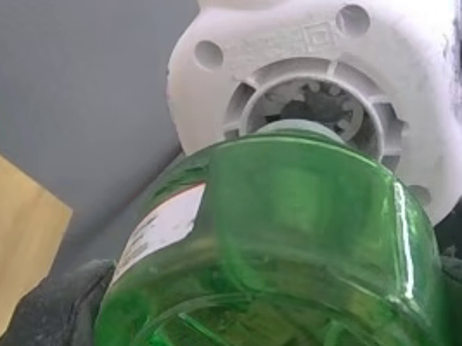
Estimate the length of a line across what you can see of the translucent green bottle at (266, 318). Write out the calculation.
True size ≈ 4.1 cm
Edge pixels: (96, 342), (442, 295)
Size in pixels = √((442 - 96)² + (342 - 295)²) = 349 px
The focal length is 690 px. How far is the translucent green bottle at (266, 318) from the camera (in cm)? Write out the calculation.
Depth = focal length × true size / size in pixels = 690 × 4.1 / 349 = 8.1 cm
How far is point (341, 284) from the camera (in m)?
0.072
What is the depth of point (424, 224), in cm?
9.1
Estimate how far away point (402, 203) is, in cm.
8.9
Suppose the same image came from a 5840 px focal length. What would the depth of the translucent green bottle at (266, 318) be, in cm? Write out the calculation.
Depth = focal length × true size / size in pixels = 5840 × 4.1 / 349 = 68.6 cm
